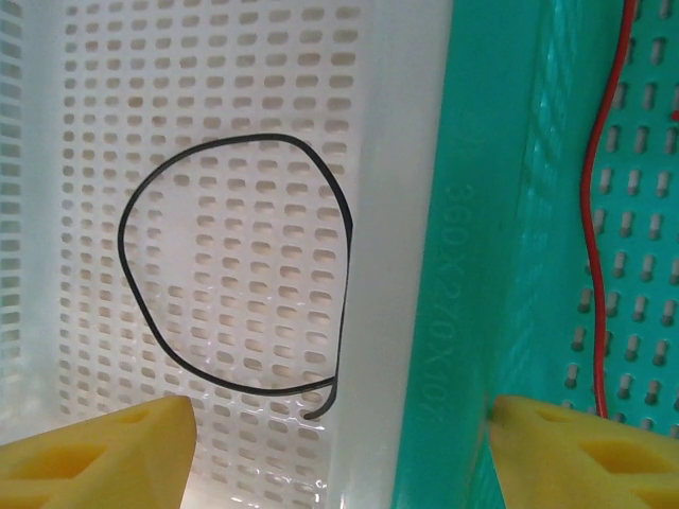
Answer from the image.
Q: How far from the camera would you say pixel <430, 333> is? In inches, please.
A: about 2.9 inches
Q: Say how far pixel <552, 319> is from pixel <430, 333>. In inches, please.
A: about 4.2 inches
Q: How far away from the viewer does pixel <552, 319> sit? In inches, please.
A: about 6.2 inches
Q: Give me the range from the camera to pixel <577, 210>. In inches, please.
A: about 6.0 inches
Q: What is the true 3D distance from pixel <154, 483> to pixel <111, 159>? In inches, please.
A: about 7.6 inches
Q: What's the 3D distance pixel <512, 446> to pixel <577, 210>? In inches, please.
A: about 4.1 inches
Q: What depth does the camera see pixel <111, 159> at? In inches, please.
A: about 8.6 inches
